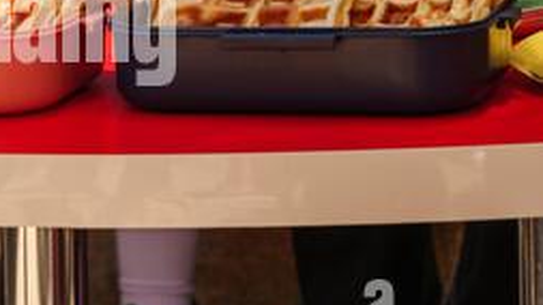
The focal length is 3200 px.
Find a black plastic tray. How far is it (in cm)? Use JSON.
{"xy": [314, 67], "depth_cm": 186.9}
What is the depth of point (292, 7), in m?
1.91
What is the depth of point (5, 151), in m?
1.82
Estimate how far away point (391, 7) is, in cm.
191.9
